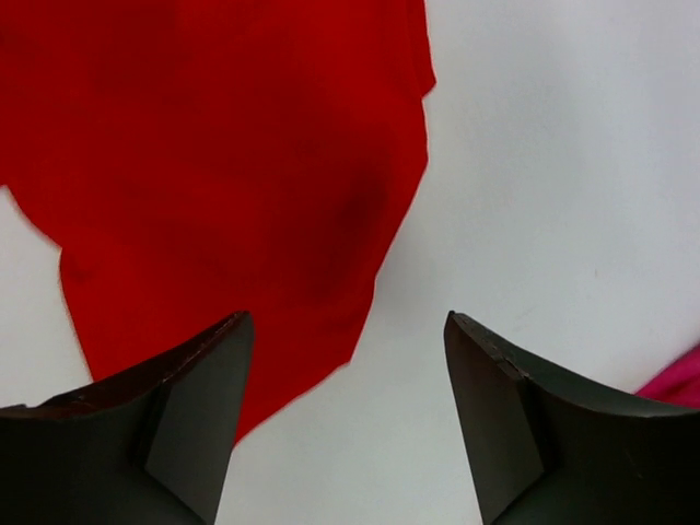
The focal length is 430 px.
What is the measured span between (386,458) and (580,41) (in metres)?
0.299

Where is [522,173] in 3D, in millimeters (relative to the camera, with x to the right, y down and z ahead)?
(100, -50, 244)

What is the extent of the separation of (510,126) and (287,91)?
0.395 feet

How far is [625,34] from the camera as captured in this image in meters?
0.222

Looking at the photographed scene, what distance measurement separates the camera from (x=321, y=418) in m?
0.293

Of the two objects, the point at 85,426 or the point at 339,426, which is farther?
the point at 339,426

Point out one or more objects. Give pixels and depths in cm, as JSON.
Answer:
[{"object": "red t-shirt", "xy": [219, 142], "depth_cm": 19.5}]

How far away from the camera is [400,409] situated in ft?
1.008

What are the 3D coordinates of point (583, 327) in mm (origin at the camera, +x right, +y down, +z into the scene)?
(175, 49, 314)

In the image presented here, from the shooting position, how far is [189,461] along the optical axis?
9.2 centimetres

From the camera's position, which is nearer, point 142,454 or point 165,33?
point 142,454

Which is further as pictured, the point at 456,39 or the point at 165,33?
the point at 456,39

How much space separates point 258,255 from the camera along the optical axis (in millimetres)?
225

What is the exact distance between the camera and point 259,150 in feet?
0.661

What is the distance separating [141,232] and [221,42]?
94 millimetres

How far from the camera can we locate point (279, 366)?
264mm

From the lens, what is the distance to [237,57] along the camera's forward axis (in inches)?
7.16

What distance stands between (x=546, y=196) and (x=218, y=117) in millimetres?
189
